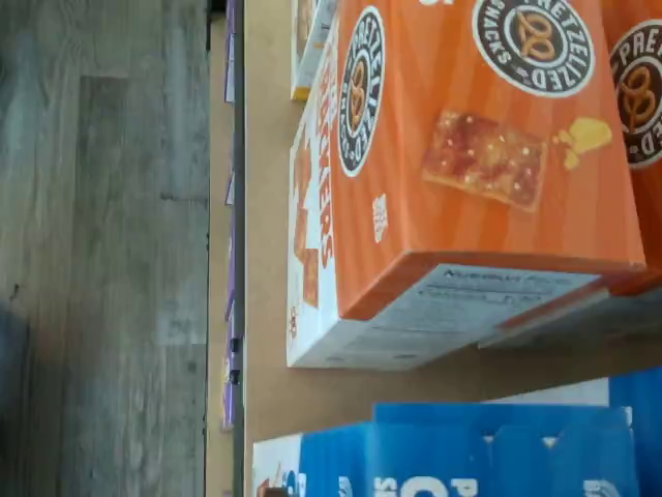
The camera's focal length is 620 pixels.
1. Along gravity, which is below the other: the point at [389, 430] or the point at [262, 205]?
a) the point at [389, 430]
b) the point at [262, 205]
b
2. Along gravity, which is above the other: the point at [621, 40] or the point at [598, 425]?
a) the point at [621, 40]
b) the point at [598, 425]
b
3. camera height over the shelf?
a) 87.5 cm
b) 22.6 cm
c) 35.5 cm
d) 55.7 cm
c
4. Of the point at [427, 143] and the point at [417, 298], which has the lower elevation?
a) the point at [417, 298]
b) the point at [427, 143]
a
